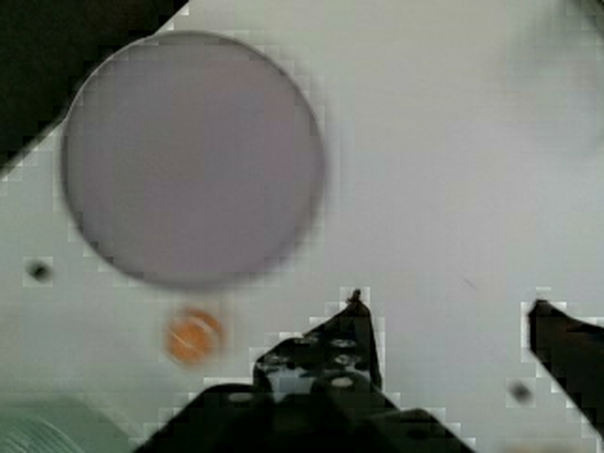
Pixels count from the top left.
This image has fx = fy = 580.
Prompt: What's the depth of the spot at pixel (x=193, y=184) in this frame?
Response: 52.9 cm

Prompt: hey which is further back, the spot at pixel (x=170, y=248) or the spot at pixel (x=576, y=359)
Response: the spot at pixel (x=170, y=248)

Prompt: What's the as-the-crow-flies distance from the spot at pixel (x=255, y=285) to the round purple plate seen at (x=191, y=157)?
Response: 12.9 cm

